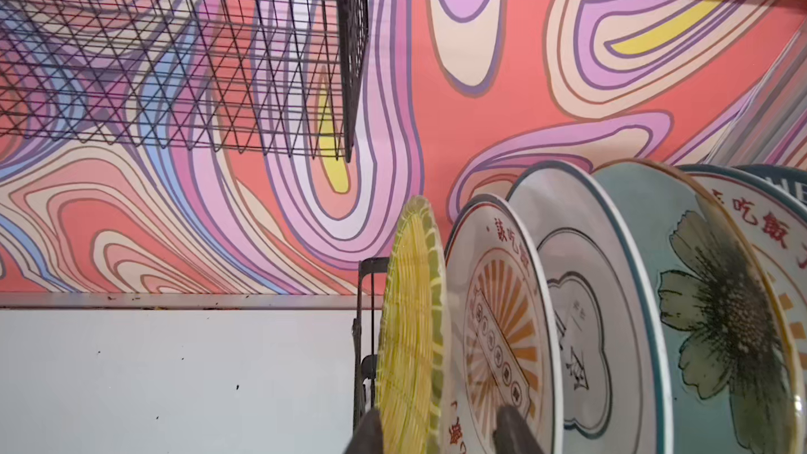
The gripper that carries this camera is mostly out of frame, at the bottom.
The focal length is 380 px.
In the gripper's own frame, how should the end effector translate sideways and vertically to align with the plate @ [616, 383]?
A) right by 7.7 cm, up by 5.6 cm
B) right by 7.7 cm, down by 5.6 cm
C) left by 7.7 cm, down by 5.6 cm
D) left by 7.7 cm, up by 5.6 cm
B)
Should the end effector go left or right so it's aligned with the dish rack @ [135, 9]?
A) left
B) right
A)
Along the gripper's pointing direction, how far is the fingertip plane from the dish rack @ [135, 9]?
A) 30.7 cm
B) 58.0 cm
A)
